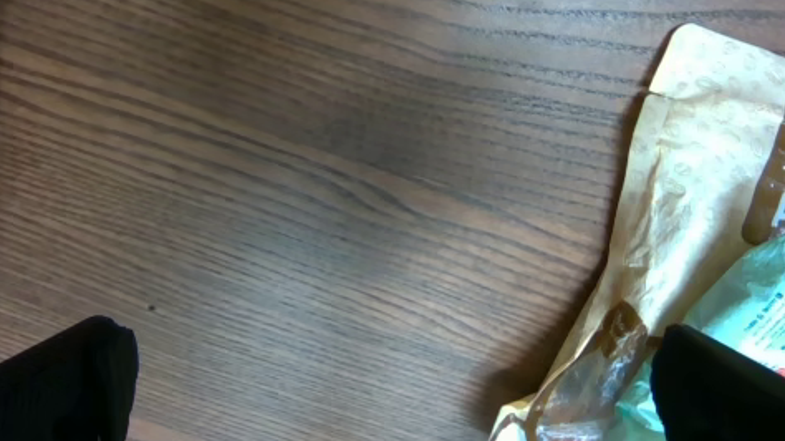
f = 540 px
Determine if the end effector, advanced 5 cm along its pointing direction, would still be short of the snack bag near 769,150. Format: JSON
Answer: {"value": true}
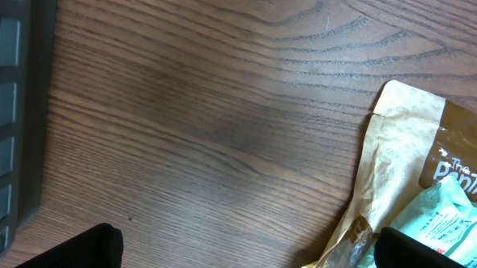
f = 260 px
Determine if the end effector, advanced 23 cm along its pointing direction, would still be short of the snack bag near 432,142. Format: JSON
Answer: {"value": false}
